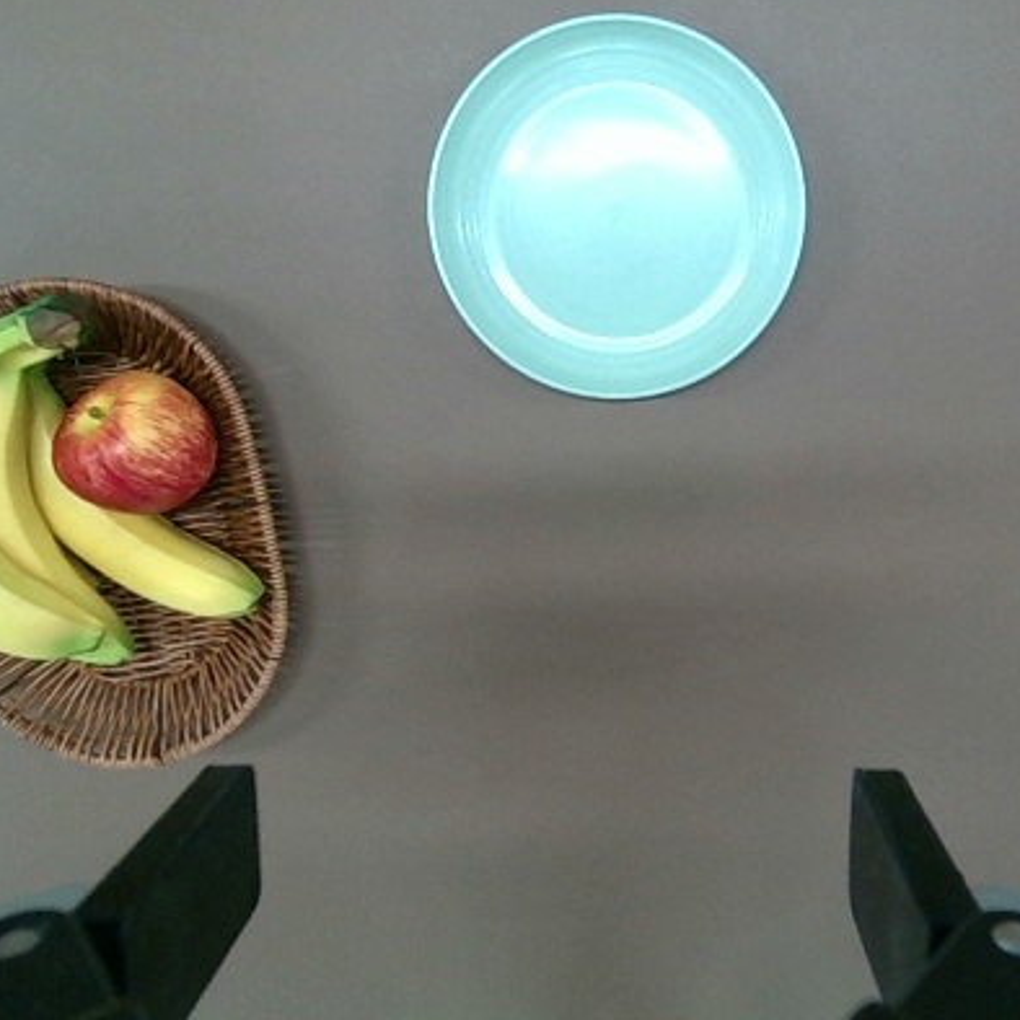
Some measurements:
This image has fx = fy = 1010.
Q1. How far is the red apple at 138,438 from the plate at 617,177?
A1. approx. 280 mm

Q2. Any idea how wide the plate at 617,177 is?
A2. approx. 197 mm

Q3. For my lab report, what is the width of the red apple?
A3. approx. 72 mm

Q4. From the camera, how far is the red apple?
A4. approx. 500 mm

